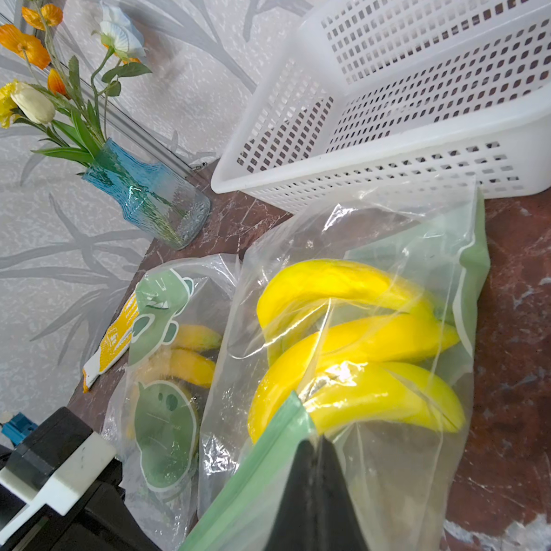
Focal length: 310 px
Input: With respect to the gripper, is the white basket at (x=424, y=92) located on the left or on the right?
Output: Right for the white basket at (x=424, y=92).
Input: Is the bag at (x=185, y=292) located at the right of the gripper, in this picture?
Output: No
Input: would 50 centimetres of forward travel leave the gripper short of the bag at (x=185, y=292)
Output: No
Input: In this wrist-cam shot, should you move up or down to point straight at the white basket at (x=424, y=92)?
Output: In the picture, up.
